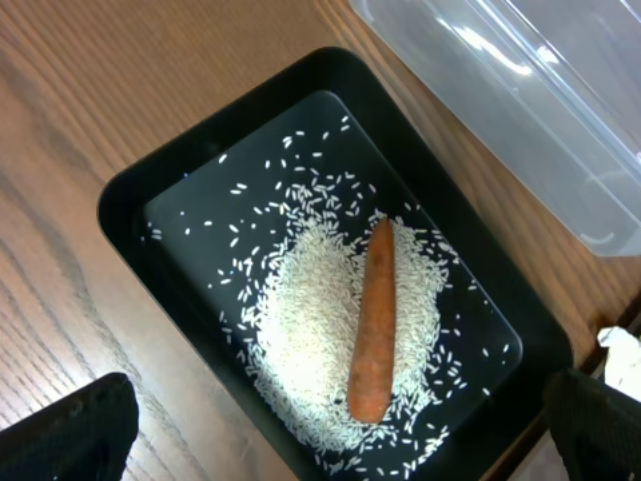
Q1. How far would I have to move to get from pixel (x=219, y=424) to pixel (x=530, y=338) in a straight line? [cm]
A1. 22.1

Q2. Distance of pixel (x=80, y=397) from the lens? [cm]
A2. 8.2

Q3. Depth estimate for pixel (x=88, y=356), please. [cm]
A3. 26.2

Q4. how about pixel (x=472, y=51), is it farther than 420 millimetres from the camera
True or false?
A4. false

